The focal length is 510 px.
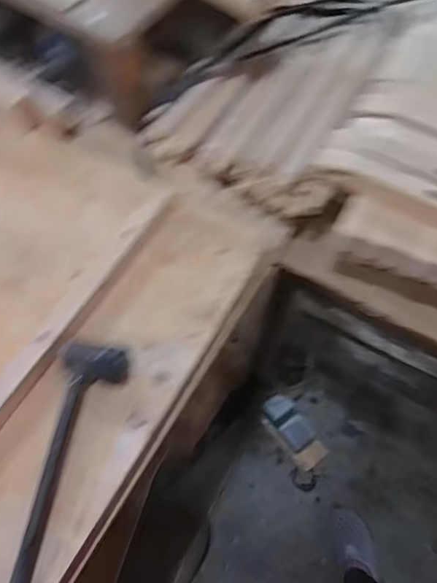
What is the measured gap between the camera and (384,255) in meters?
0.716

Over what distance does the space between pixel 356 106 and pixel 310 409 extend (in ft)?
3.038

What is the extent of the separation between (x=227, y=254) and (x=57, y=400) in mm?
313

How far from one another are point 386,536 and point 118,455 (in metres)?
1.049

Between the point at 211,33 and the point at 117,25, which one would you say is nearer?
the point at 117,25

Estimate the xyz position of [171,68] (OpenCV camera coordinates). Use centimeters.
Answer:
(-8.6, -39.8, 92.8)

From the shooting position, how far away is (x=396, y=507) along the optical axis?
4.562 feet

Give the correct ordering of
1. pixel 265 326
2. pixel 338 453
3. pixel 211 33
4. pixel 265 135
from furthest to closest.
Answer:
pixel 338 453 > pixel 265 326 > pixel 211 33 > pixel 265 135

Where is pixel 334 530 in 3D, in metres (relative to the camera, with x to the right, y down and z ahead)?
(0.306, 0.631, 1.319)

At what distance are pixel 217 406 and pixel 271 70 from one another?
0.781 metres

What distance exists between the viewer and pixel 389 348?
1.488m

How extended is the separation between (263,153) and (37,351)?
0.434 metres

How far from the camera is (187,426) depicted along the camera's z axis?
1.214m

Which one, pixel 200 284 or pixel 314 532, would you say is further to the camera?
pixel 314 532

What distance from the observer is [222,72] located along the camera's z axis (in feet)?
2.903

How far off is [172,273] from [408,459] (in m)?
1.046

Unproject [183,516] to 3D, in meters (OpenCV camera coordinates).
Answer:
(-0.095, 0.608, 1.335)

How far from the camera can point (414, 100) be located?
709mm

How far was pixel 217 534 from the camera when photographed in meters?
1.325

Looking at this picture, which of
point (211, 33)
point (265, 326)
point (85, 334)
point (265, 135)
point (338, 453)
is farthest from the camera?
point (338, 453)

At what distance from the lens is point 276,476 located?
54.29 inches

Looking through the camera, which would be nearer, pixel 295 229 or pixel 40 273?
pixel 40 273

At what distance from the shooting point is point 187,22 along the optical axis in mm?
954
